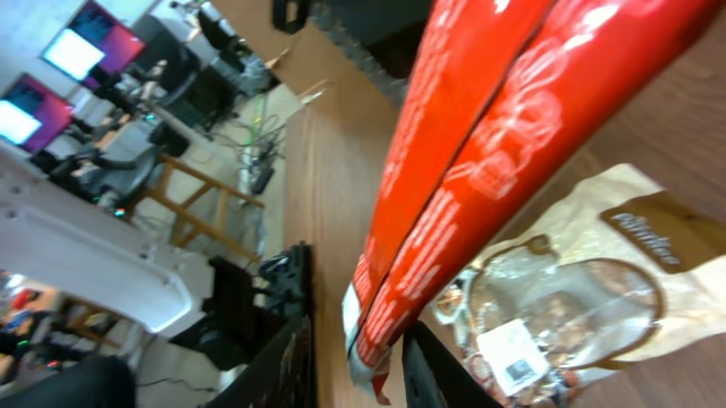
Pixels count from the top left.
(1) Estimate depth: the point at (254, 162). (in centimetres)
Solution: 283.6
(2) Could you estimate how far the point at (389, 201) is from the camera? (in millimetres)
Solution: 80
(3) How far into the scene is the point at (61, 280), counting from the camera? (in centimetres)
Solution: 26.3
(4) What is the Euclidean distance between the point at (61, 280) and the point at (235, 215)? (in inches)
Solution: 92.3
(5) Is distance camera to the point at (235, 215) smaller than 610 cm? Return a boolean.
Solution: True
